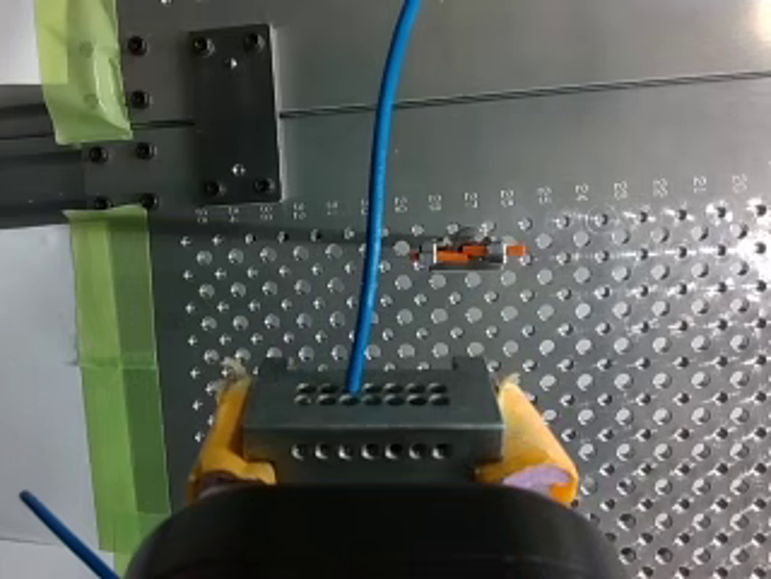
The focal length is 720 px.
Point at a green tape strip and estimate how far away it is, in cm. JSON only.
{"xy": [87, 102], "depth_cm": 43.2}
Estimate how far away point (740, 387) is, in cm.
39.6
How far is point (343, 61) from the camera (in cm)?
41.1
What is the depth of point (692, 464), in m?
0.405
